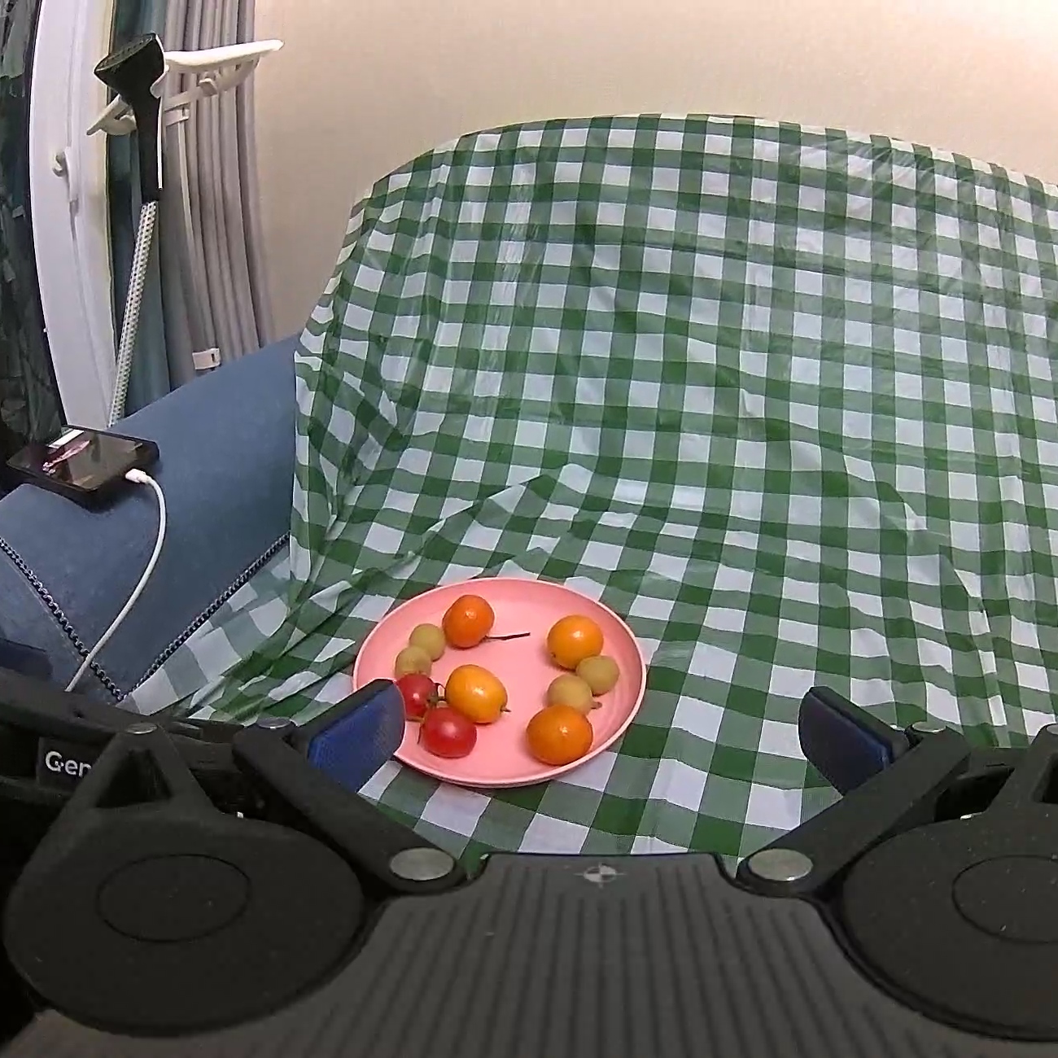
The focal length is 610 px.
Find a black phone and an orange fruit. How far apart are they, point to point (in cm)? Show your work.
Black phone: pixel (86, 465), depth ≈ 32.7 cm
Orange fruit: pixel (561, 736), depth ≈ 35.1 cm
Difference in the image plane ≈ 39.8 cm
Depth difference = 35.1 − 32.7 = 2.4 cm
Total distance = √(difference in the image plane² + depth difference²) = √(39.8² + 2.4²) = 39.9 cm
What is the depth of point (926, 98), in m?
0.62
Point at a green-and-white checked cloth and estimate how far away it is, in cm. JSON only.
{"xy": [904, 427], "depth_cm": 61.1}
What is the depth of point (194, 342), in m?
0.79
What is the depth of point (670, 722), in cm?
39.4
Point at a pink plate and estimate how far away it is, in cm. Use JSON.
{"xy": [525, 604], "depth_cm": 48.2}
